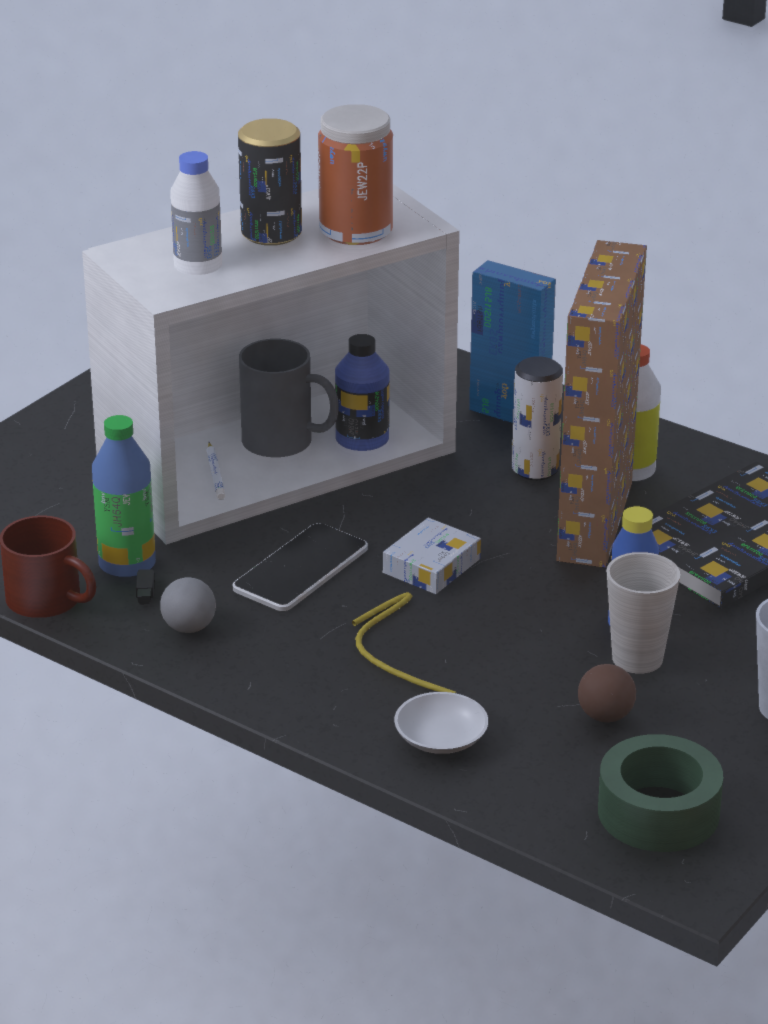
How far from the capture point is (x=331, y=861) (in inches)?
133.49

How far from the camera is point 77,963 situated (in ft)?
10.58

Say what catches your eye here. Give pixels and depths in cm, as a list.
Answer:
- box [431,555]: 268.0 cm

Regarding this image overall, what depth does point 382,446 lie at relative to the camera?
9.472 feet

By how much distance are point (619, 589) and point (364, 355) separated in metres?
0.49

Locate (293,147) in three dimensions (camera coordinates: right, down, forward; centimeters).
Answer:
(-9.5, -38.4, 267.6)

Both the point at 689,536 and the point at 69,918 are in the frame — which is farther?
the point at 69,918

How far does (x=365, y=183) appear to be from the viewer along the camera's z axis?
2.69m

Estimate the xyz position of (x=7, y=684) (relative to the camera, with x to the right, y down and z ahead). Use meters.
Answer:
(-0.551, 0.253, 3.723)

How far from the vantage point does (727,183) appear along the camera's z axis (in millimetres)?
5158

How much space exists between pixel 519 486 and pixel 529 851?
627 mm

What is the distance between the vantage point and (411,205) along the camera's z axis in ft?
9.22

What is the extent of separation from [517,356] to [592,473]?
304 mm

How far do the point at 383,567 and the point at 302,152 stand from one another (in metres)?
2.71

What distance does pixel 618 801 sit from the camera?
2.31 m

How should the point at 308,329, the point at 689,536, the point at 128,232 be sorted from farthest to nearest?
the point at 128,232 → the point at 308,329 → the point at 689,536

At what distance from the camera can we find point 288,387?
111.09 inches

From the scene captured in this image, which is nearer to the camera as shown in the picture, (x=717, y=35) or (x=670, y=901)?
(x=670, y=901)
